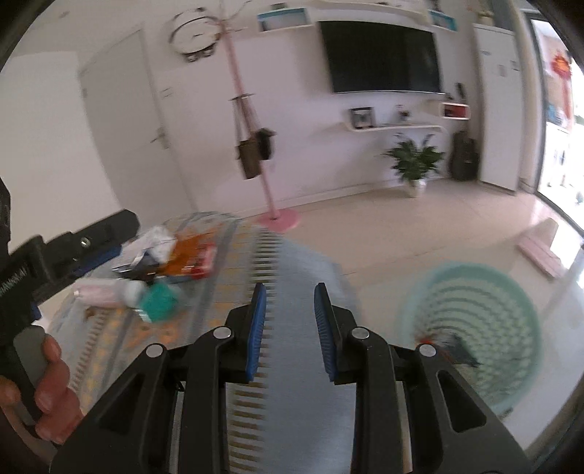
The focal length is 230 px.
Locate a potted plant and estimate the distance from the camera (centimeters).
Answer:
[414, 164], 147.4 centimeters

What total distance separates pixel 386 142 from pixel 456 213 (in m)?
0.830

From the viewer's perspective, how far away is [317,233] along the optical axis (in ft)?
5.200

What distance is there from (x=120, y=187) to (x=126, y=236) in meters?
2.203

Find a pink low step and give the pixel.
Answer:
[540,252]

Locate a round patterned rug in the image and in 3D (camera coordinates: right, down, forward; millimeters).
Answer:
(303, 277), at (15, 50, 274)

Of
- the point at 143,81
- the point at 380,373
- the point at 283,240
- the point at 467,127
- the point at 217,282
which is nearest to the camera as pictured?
the point at 380,373

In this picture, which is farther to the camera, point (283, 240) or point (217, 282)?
point (283, 240)

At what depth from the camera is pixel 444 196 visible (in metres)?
1.614

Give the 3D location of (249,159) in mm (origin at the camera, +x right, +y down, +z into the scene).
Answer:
(-275, -501, 1375)

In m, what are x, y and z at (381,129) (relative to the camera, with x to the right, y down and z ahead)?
(0.706, -0.845, 1.512)

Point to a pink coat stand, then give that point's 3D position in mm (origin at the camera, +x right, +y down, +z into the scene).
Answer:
(272, 204), at (-147, -248, 1704)

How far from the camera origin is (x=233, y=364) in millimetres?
65

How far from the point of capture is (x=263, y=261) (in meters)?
0.302

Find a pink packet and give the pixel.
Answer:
(97,294)

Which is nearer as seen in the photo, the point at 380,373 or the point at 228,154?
the point at 380,373

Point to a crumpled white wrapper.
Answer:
(157,239)

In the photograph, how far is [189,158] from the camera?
5.315 feet

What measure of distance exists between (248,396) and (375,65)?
6.314ft

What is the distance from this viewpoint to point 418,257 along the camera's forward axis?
3.867 ft

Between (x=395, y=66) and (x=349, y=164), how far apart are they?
3.159ft

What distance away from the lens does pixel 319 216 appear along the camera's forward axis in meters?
1.749

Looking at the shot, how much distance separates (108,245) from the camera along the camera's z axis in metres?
0.110
